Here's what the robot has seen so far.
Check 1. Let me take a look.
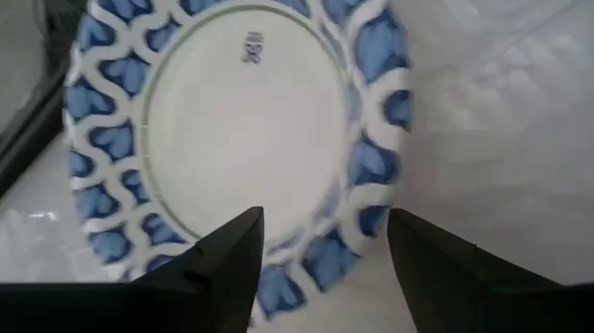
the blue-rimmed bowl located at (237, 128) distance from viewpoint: 16.2 cm.
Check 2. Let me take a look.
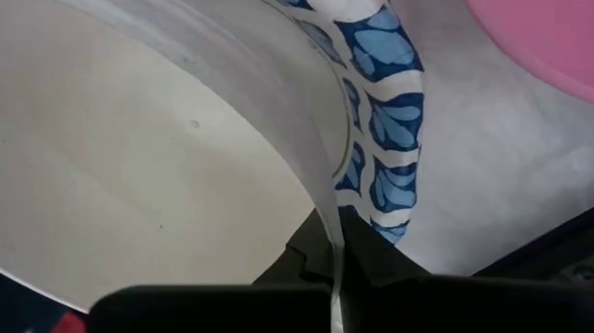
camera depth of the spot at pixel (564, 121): 13.6 cm.
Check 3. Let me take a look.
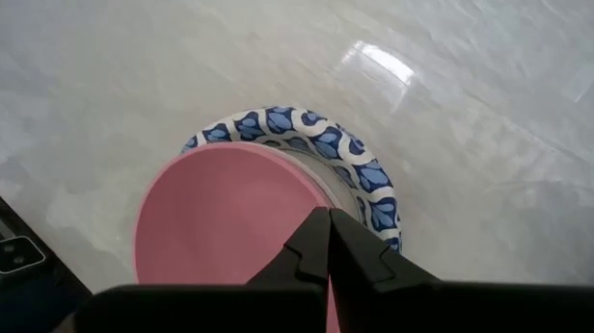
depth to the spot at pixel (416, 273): 6.0 cm.
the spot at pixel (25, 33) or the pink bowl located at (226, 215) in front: The pink bowl located at (226, 215).
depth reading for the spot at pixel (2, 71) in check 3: 36.7 cm.
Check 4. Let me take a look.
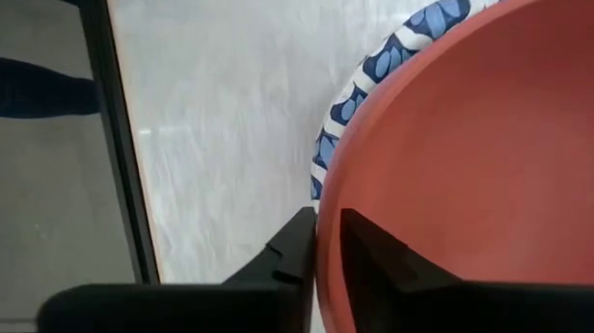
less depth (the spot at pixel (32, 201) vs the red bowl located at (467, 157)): The red bowl located at (467, 157).
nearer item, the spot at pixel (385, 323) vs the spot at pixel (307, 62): The spot at pixel (385, 323).
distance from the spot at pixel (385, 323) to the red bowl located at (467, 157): 8.6 cm.
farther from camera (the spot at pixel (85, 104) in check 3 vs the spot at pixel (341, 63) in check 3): The spot at pixel (85, 104) in check 3.
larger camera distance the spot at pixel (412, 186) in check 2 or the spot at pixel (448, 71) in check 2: The spot at pixel (448, 71) in check 2.
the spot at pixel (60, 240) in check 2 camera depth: 13.5 cm.
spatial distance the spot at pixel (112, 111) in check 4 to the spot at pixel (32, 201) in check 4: 114.0 cm.
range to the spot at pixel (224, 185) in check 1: 16.3 cm.
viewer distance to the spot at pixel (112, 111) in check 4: 21.3 cm.
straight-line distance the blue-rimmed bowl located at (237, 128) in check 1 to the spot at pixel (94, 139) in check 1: 7.6 cm.
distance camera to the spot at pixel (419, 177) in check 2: 16.8 cm.
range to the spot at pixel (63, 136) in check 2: 12.9 cm.
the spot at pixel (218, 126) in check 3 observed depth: 22.3 cm.
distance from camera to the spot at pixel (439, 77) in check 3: 23.5 cm.
